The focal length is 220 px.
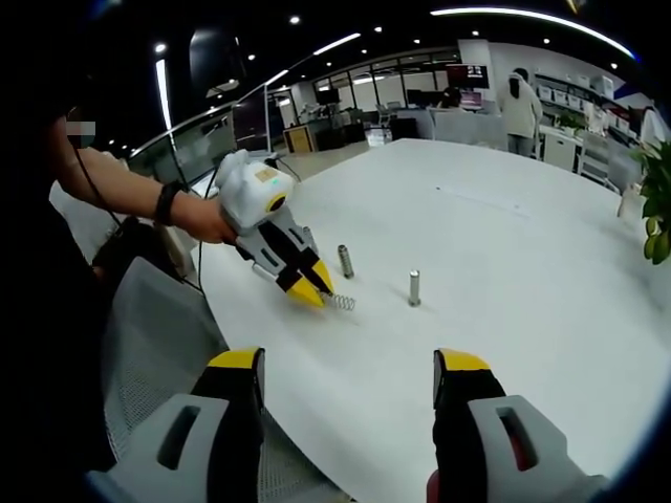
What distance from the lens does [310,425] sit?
0.183 m

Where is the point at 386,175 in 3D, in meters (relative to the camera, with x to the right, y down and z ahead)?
(0.135, -0.259, 0.674)

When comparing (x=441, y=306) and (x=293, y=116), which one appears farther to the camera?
(x=293, y=116)

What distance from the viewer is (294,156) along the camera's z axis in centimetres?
496.6

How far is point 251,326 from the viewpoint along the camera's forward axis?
30.9 centimetres

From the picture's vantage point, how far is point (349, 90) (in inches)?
190.08

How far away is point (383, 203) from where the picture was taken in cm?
52.0

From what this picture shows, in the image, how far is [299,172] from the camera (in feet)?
12.112

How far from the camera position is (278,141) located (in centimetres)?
541.7

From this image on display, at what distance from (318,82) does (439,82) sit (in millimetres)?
3340

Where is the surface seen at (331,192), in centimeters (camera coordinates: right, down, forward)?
(-3.8, -19.1, 64.6)

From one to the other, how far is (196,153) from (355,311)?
257.03 inches

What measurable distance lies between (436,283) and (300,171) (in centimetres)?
387.2

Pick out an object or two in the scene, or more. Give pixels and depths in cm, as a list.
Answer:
- pin (415, 288): 26.3 cm
- spring (342, 301): 30.8 cm

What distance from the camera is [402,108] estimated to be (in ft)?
14.056

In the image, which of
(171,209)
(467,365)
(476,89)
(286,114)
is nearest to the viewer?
(467,365)

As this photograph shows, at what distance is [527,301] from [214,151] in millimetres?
6550

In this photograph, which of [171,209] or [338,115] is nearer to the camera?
[171,209]
